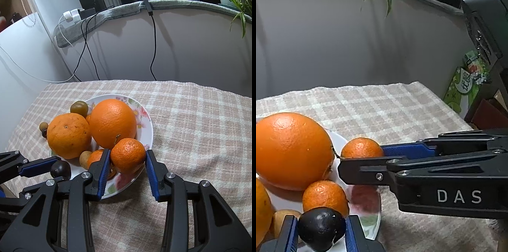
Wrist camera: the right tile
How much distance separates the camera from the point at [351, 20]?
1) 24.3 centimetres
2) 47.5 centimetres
2) 47.5 centimetres
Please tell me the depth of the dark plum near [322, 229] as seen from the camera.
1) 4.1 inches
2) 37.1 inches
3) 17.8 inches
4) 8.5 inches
1) 4.1 inches
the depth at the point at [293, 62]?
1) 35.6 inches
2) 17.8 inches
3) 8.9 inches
2) 17.8 inches
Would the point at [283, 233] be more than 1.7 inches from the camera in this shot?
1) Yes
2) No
1) Yes
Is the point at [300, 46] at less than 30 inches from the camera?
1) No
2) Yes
2) Yes
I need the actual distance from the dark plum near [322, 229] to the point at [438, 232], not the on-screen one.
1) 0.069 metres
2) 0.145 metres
2) 0.145 metres
